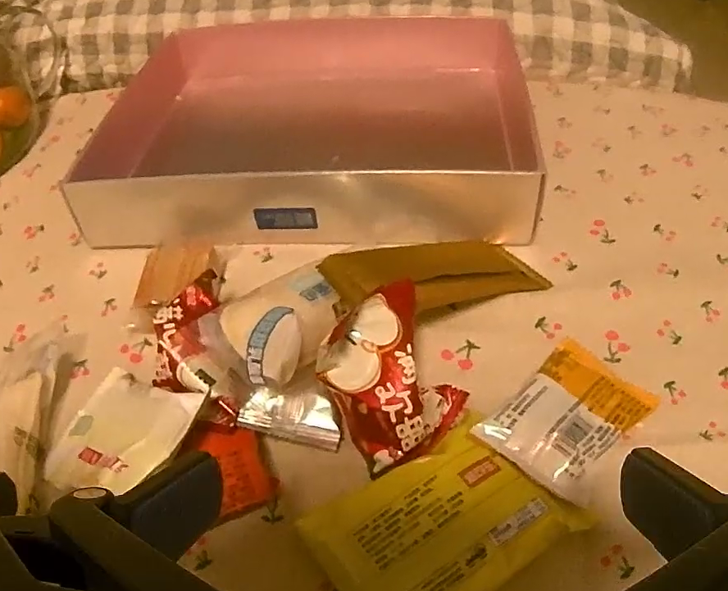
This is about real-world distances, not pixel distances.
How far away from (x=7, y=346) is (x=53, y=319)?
0.103 ft

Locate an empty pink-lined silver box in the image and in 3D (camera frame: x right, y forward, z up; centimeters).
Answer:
(307, 211), at (-2.8, 30.2, 4.2)

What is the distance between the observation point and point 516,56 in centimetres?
36.6

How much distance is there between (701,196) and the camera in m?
0.33

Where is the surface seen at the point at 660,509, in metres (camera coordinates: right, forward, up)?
(0.055, 0.100, -0.040)

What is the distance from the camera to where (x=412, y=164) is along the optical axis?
1.176 ft

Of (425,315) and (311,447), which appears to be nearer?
(311,447)

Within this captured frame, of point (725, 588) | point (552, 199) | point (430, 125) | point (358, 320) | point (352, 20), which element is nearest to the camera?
point (725, 588)

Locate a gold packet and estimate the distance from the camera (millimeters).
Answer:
(434, 276), 270 millimeters

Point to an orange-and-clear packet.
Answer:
(566, 411)

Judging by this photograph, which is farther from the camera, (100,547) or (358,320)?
(358,320)

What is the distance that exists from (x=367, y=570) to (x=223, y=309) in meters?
0.12

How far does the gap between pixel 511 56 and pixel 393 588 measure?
0.33 m

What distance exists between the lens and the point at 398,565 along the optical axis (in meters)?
0.19

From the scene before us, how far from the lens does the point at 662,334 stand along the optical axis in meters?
0.27

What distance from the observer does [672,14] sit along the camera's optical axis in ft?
4.06

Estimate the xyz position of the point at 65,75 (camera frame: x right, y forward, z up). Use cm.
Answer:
(-26.2, 46.3, 18.9)

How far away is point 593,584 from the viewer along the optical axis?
19.8 centimetres

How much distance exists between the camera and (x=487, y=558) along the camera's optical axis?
0.19 metres

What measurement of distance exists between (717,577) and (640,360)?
0.22 meters

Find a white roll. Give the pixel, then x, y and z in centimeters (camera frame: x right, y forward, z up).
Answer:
(266, 338), at (-3.7, 22.9, -1.6)

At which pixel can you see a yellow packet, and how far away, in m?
(447, 530), 0.197 m
